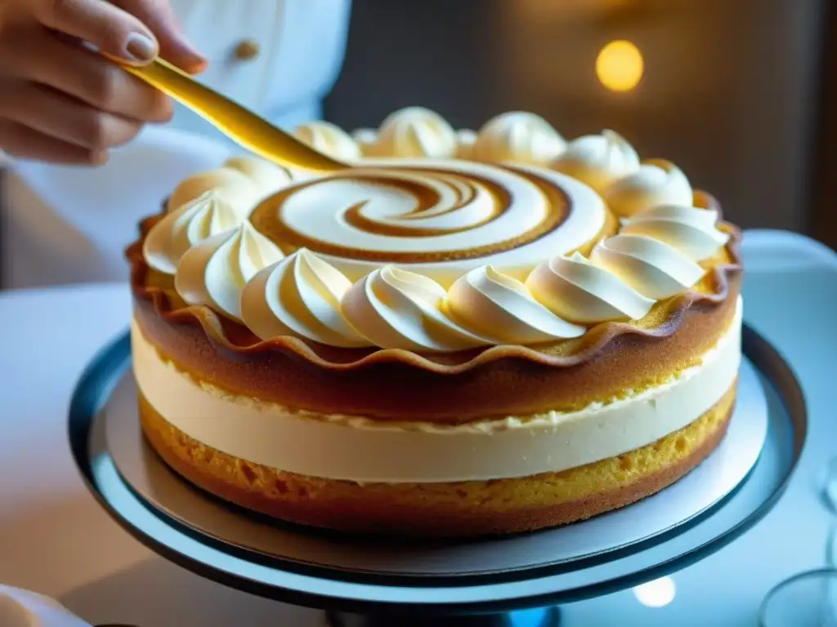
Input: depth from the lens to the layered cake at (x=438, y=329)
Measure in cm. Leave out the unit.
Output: 49.5
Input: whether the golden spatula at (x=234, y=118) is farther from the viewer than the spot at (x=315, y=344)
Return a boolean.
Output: true
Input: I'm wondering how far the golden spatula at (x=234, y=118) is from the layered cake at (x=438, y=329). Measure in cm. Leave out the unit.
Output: 14.9
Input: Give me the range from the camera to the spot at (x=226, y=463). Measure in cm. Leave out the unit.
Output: 51.7
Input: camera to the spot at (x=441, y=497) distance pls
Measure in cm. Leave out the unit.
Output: 49.4
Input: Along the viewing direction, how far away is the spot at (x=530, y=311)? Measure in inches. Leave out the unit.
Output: 19.5
